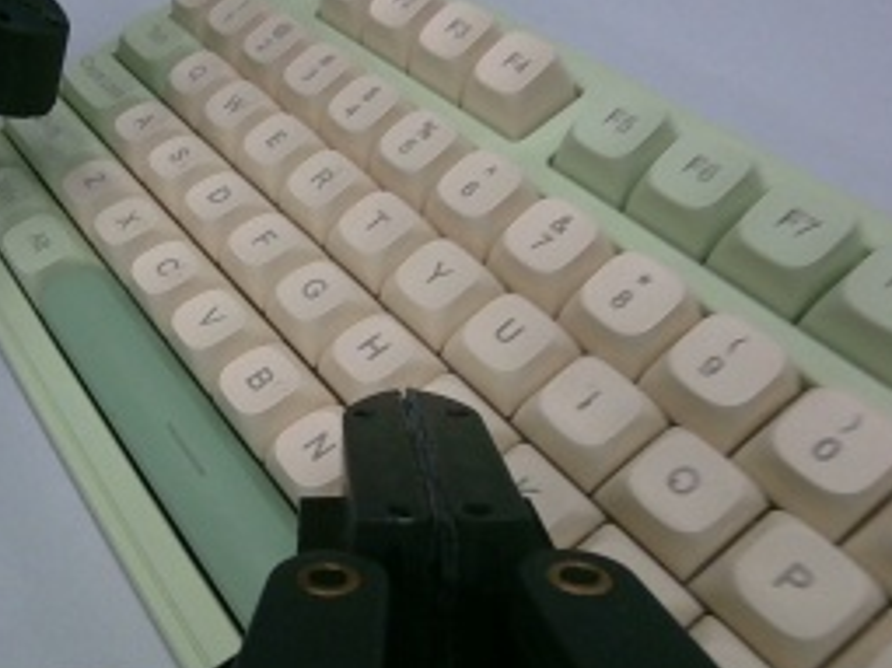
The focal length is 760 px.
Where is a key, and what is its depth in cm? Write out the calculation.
Location: (439, 250)
Edges: (409, 320), (470, 258)
Apparent size = √((470 − 409)² + (320 − 258)²) = 87 px
Physical size ≈ 1.6 cm
Depth = focal length × physical size ÷ apparent size = 760 × 1.6 ÷ 87 = 14.0 cm
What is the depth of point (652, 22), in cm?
21.8
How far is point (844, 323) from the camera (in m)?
0.118
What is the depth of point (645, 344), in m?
0.124
